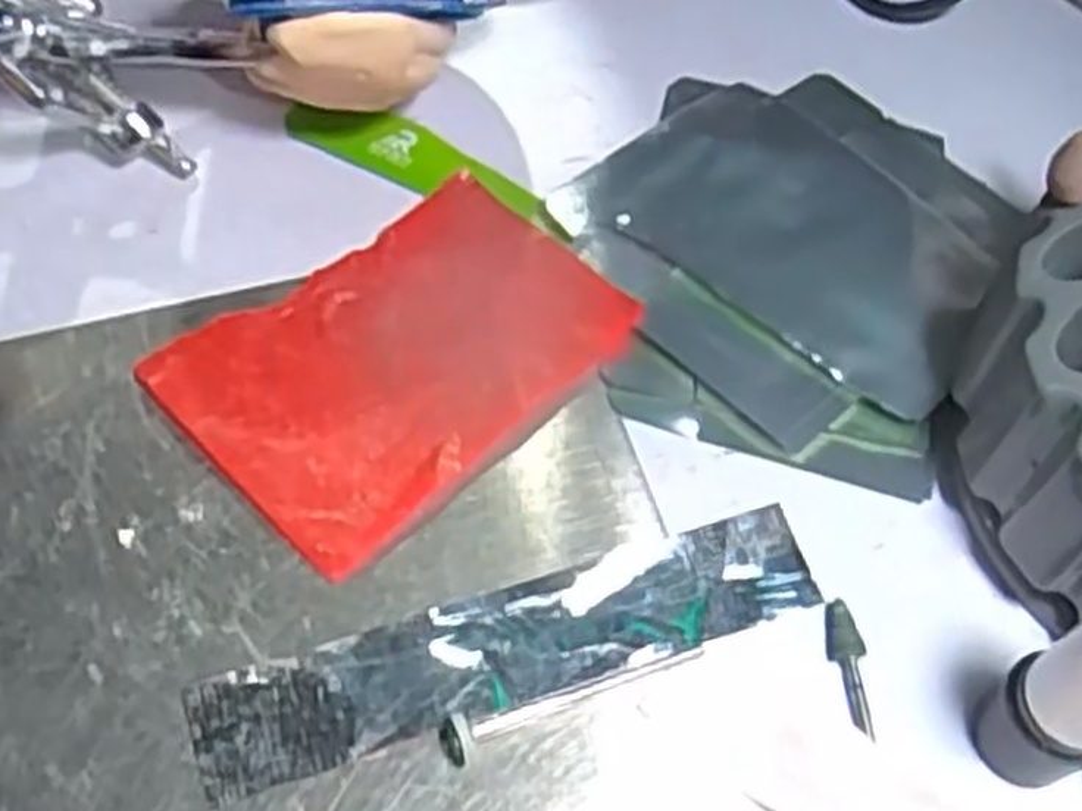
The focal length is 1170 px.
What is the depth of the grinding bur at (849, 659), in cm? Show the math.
Edge pixels: (824, 607), (874, 739)
True size: about 2.5 cm
Apparent size = sqrt((874 - 824)^2 + (739 - 607)^2) = 141 px
Depth = focal length * true size / apparent size = 1170 * 2.5 / 141 = 20.7 cm
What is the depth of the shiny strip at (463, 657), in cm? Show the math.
Edge pixels: (196, 762), (806, 568)
True size: about 11.2 cm
Apparent size = sqrt((806 - 196)^2 + (762 - 568)^2) = 640 px
Depth = focal length * true size / apparent size = 1170 * 11.2 / 640 = 20.5 cm
